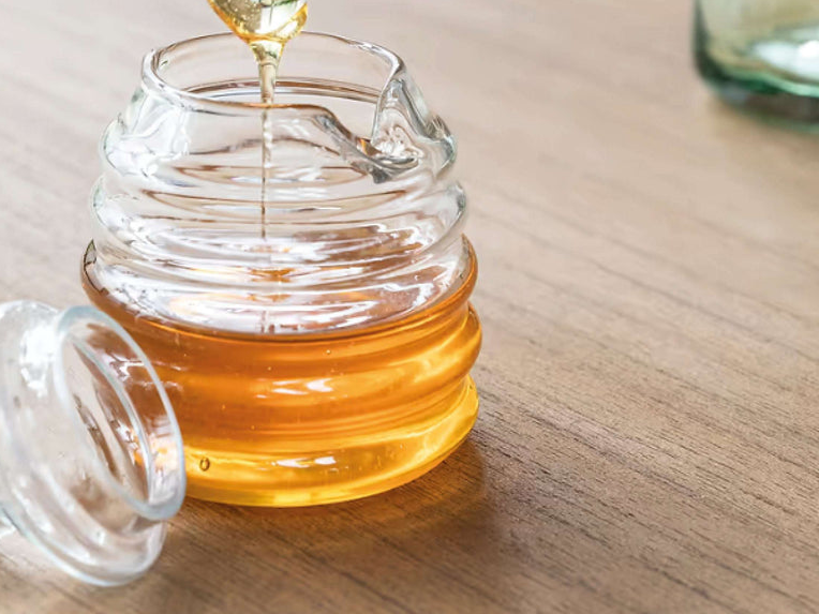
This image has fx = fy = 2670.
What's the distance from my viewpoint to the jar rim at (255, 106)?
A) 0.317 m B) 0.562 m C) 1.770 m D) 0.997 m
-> B
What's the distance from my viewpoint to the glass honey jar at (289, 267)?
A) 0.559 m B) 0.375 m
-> A
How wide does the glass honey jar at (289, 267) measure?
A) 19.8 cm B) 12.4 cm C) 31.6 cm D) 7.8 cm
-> D
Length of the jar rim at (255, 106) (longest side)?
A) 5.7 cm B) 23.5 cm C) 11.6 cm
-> A
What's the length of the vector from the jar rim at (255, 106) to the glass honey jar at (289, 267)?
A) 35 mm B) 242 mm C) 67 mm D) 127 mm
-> A
